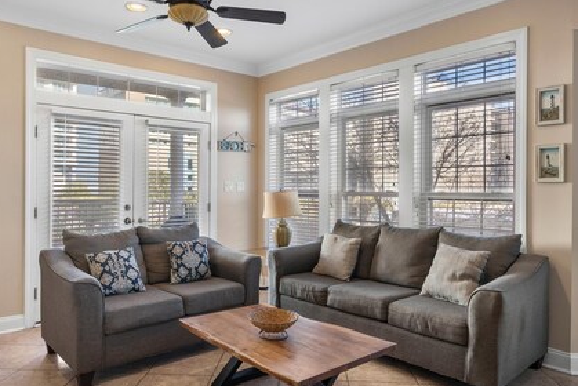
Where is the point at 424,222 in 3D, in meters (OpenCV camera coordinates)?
(1.19, 0.26, 3.95)

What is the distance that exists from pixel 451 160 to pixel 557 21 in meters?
1.24

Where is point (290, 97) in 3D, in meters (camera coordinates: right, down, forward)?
(0.01, -1.13, 5.19)

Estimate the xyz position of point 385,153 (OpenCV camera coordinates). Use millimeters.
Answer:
(920, -379, 4244)

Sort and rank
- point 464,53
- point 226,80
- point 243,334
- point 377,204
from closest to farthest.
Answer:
point 243,334 → point 464,53 → point 377,204 → point 226,80

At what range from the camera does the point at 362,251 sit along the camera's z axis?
392 centimetres

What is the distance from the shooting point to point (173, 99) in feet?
15.7

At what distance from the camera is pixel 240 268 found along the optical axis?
12.0 ft

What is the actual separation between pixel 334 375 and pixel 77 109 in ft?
11.1

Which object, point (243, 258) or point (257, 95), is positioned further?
point (257, 95)

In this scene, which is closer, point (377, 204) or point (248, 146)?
point (377, 204)

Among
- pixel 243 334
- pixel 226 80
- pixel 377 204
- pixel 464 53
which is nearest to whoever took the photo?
pixel 243 334

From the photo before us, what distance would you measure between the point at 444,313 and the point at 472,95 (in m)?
1.82

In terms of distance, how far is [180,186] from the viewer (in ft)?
15.9

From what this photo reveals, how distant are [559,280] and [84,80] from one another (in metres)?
4.31

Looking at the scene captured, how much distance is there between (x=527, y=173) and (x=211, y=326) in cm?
246

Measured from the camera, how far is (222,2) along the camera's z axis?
3576 millimetres

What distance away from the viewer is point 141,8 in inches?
146

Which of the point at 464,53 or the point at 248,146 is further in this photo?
the point at 248,146

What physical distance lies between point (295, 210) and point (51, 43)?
2.76 m

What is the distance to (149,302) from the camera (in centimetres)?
306

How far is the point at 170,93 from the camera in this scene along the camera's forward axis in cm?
479

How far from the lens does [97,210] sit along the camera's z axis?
13.8ft
